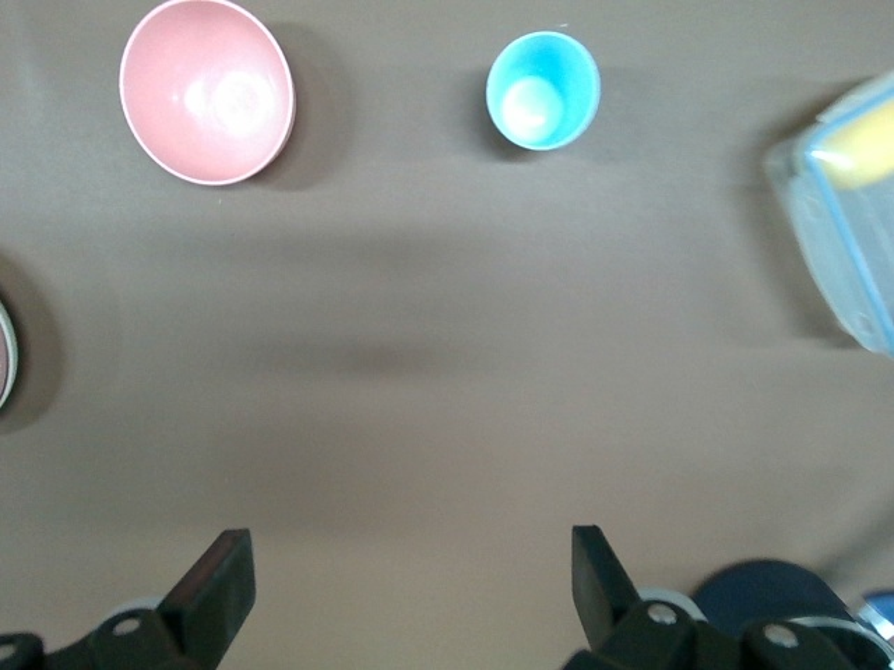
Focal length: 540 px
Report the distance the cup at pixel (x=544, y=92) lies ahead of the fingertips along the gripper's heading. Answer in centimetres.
30 cm
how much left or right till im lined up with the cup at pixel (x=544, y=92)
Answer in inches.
right: 4 in
